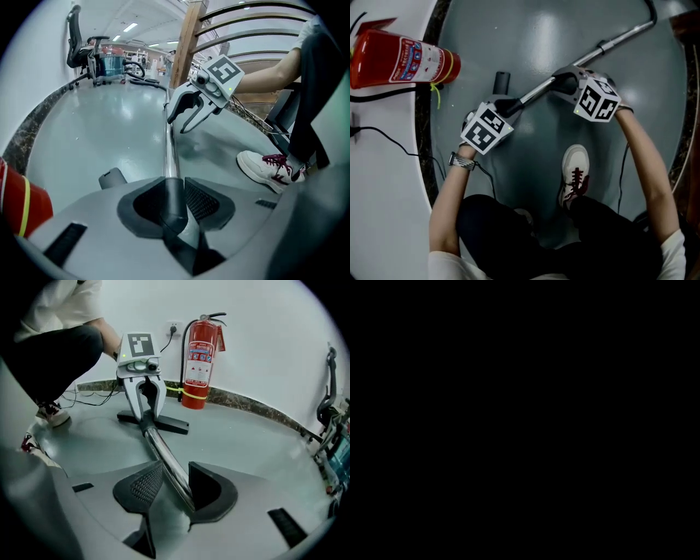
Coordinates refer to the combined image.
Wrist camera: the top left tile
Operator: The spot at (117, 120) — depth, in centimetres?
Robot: 27.7 centimetres.
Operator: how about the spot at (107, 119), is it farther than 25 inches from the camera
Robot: No.
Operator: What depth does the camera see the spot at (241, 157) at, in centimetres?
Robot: 24.3 centimetres.
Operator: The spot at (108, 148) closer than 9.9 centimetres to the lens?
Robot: No.
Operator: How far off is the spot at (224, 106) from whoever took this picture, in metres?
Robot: 0.164 metres.
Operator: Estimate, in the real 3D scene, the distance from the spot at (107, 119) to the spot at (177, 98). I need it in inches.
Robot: 11.3 inches.
